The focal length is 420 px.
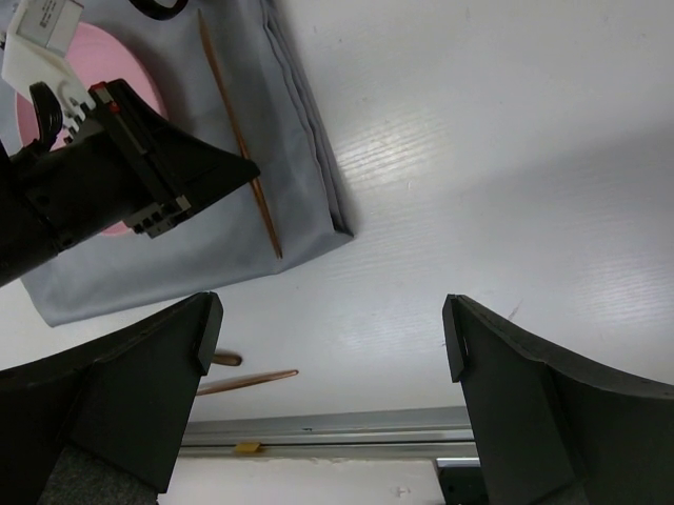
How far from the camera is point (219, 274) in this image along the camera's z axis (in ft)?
1.354

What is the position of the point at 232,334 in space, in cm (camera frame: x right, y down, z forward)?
(-12.0, 8.9, 43.4)

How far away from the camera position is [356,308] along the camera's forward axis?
0.372 metres

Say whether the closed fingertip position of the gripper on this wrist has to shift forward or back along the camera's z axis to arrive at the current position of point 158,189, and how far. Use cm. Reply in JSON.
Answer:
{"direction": "forward", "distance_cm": 11.7}

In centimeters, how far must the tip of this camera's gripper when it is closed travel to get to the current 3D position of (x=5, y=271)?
19.4

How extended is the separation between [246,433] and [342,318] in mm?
210

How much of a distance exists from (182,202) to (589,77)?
0.276 m

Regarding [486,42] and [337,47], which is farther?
[337,47]

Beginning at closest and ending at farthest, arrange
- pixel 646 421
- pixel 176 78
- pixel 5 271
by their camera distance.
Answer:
pixel 646 421 < pixel 5 271 < pixel 176 78

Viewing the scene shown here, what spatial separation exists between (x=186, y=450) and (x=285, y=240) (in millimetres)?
339

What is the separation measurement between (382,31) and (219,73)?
14.7 cm

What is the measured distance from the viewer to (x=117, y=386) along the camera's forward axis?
89 mm

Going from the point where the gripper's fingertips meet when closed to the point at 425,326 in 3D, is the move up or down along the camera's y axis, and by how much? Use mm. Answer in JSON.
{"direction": "down", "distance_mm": 47}

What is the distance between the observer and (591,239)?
0.941 feet

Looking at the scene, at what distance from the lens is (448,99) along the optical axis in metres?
0.296

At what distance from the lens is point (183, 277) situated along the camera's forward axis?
0.433 metres

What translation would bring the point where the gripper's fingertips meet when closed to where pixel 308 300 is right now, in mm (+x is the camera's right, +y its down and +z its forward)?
(-30, 29, 239)

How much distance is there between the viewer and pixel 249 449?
47.9 centimetres

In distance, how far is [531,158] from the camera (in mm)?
287

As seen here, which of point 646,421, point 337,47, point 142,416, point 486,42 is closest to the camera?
point 646,421

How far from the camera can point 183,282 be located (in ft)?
1.428

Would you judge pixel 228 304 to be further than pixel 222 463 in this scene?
No

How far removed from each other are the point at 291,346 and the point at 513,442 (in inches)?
13.19

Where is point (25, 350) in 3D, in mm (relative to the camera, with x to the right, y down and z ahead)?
(-465, 147, 593)

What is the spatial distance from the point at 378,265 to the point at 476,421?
23.5 cm

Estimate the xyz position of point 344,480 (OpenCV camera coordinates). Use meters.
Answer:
(-0.002, 0.239, 0.425)

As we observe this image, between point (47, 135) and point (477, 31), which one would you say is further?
point (477, 31)
